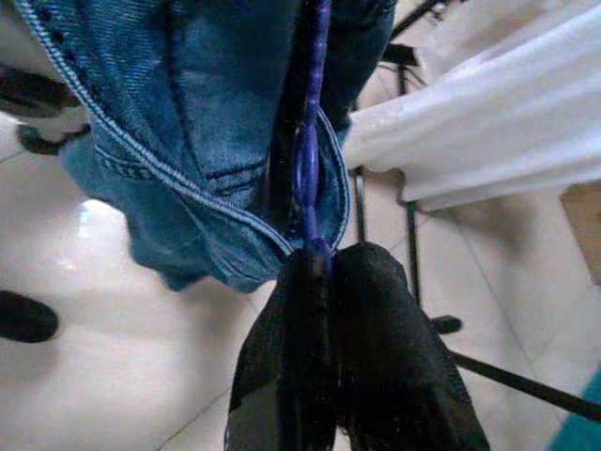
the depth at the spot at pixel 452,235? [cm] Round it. I'd say 92 centimeters.
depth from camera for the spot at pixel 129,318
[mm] Looks like 648 millimeters.
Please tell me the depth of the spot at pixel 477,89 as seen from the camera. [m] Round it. 0.49 meters or so.
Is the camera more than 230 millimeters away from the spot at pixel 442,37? Yes
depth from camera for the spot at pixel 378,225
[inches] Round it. Its depth is about 33 inches.
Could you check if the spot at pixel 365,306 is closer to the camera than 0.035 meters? No
